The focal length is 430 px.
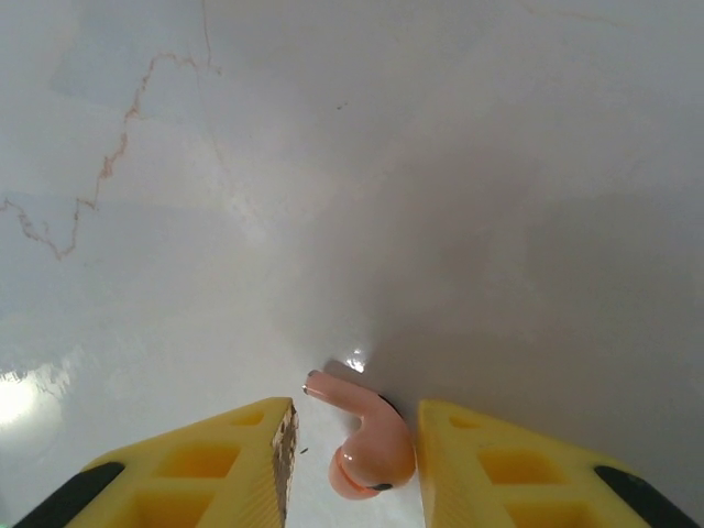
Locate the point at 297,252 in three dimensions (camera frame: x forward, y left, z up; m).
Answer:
(0.114, 0.014, 0.003)

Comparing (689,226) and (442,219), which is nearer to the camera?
(689,226)

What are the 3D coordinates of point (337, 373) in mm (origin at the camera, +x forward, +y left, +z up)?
(109, 3, -28)

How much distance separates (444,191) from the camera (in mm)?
95

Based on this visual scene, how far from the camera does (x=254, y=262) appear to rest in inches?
4.76

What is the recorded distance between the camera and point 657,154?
0.253 ft

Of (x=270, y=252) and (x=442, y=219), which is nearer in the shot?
(x=442, y=219)

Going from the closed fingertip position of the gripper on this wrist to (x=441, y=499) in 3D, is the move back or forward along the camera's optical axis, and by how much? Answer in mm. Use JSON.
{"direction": "back", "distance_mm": 23}

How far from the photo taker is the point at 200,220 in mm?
131

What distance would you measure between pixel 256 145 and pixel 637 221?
92 mm

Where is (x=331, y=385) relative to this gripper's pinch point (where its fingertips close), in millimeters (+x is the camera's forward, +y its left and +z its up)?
(10, 6, 4)

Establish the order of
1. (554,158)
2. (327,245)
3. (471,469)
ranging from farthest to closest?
(327,245)
(554,158)
(471,469)

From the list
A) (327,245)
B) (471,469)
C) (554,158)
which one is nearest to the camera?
(471,469)

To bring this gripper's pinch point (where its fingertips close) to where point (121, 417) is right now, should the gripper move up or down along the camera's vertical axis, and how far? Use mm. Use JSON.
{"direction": "down", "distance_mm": 20}

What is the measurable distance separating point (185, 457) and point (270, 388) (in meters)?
0.050

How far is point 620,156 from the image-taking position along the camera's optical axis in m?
0.080

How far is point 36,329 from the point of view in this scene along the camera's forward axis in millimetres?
176

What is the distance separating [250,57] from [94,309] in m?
0.106

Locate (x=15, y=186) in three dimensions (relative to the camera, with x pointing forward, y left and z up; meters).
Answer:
(0.181, 0.141, 0.033)

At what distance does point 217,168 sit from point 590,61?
9.7cm

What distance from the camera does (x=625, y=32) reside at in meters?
0.079

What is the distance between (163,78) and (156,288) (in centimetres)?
6.8

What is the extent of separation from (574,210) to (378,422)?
2.33 inches

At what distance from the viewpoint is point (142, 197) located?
0.143 meters

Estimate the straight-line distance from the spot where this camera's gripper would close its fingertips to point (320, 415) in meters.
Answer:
0.021

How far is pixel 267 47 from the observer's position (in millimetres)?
117
